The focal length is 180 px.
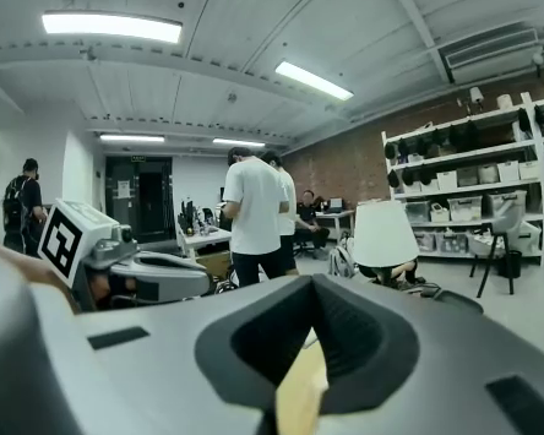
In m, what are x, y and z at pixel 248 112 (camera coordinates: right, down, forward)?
(-0.541, -2.043, 3.315)

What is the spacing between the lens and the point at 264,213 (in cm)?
128.8

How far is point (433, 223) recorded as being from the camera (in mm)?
1861

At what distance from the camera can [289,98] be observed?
2.51 metres

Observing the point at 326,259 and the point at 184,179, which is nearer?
the point at 326,259

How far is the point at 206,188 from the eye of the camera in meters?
5.32

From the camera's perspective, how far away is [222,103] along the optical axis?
2.92m

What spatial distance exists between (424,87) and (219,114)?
12.945ft

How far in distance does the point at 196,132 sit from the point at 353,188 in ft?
11.93

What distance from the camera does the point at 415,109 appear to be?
2.24 metres

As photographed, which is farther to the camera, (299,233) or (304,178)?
(304,178)

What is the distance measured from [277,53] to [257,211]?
6.592 feet

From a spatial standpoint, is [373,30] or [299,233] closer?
[373,30]

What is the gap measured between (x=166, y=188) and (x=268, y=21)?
4867 millimetres

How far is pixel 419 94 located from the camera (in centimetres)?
201.8

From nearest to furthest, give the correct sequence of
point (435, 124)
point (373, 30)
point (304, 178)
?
point (373, 30) → point (435, 124) → point (304, 178)

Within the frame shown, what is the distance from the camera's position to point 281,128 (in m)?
4.21

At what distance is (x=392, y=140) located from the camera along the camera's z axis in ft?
7.12

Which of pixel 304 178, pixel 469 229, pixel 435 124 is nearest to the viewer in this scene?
pixel 469 229

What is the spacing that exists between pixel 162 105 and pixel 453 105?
4970 mm

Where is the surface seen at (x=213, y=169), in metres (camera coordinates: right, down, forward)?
(-1.731, -1.345, 5.309)

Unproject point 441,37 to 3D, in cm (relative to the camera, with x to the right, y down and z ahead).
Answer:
(196.5, -213.6, 95.6)

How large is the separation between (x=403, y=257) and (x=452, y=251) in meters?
2.38
